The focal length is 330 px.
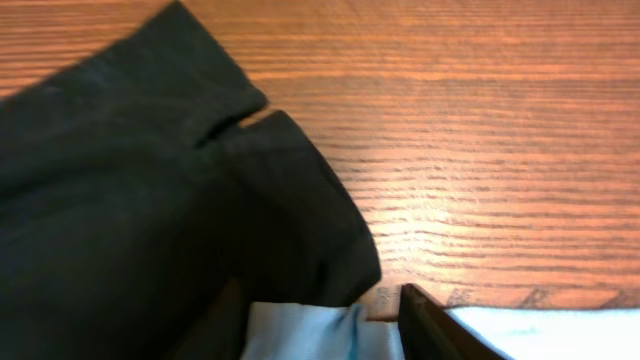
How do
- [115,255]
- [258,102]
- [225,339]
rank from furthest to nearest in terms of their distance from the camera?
[258,102] → [115,255] → [225,339]

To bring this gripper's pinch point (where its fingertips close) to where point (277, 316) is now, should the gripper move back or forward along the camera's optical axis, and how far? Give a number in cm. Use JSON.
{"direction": "forward", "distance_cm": 2.0}

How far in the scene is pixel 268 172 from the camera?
0.12 m

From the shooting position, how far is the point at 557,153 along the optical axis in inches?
5.46

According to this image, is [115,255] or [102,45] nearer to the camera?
[115,255]

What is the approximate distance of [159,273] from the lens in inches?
4.67

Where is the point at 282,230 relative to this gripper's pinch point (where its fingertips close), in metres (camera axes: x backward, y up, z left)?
(-0.021, 0.016, 0.013)

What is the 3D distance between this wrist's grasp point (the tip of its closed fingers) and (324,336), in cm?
3.1

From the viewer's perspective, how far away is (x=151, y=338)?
0.12 meters

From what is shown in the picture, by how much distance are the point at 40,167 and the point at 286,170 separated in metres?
0.09

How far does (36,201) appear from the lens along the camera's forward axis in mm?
123

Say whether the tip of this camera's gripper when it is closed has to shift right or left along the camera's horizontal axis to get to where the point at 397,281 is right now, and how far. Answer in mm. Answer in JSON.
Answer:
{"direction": "right", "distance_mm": 31}

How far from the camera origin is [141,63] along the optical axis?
5.38 inches

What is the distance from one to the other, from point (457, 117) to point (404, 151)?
29 millimetres

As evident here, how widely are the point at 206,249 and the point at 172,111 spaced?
2.23 inches

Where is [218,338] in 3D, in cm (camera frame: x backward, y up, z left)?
(-7.5, -3.7, 2.4)

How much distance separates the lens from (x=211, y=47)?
0.466 ft

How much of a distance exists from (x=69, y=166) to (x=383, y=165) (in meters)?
0.12

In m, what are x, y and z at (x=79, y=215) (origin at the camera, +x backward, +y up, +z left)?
(-0.122, -0.013, 0.091)

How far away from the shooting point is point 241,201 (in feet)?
0.39

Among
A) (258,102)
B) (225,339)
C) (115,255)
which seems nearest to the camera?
(225,339)

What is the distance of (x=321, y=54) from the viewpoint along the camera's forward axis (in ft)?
0.49

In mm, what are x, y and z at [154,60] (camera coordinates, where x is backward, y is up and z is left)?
(-137, 51, 71)

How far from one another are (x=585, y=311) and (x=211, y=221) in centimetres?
14.9

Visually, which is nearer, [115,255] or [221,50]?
[115,255]

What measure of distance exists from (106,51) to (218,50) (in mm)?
48

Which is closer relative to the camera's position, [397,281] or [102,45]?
[397,281]
